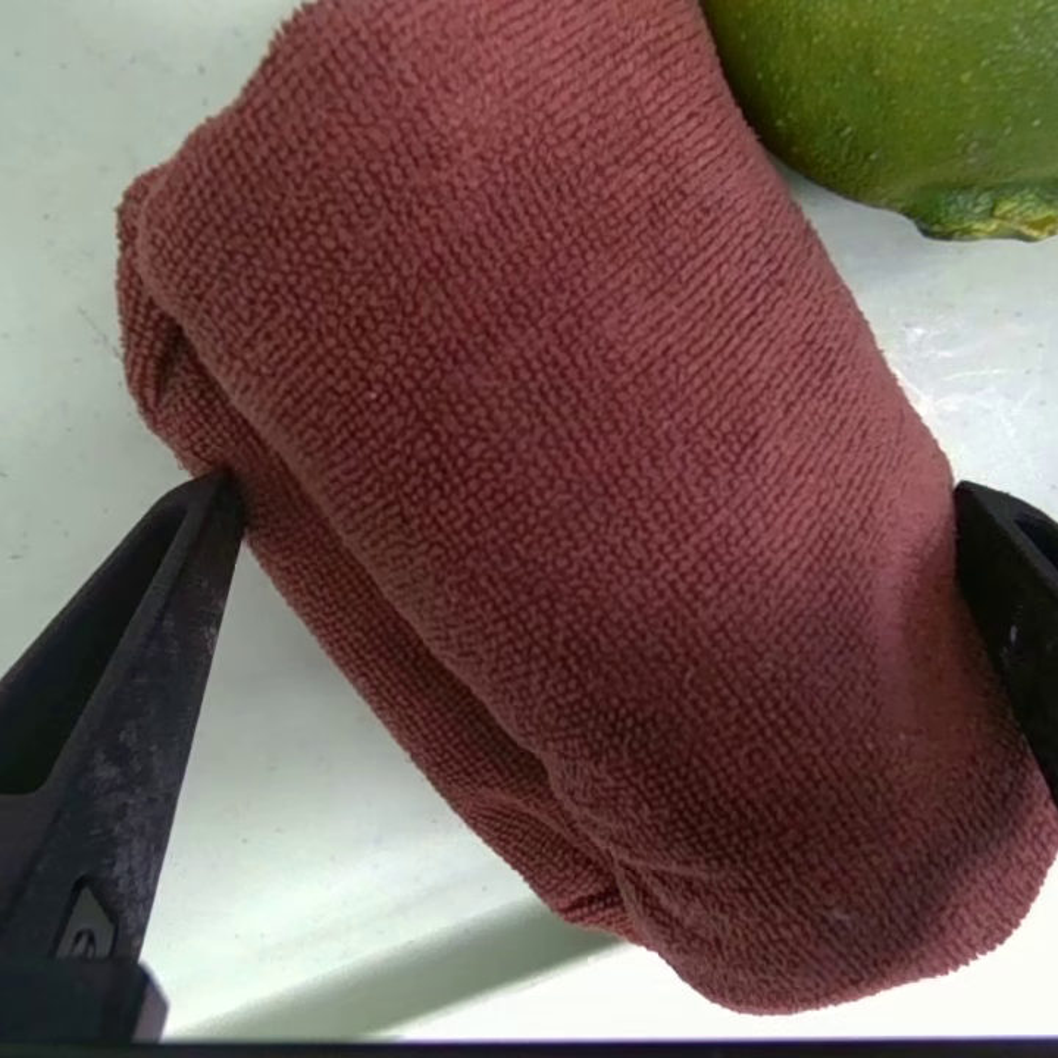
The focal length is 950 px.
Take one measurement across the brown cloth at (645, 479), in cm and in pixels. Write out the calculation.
Actual span ≈ 7.8 cm
Edge pixels: (330, 653), (877, 352)
Apparent span = sqrt((877 - 330)^2 + (653 - 352)^2) = 624 px
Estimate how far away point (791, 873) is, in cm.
9.8
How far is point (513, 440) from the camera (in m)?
0.089
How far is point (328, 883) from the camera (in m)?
0.171
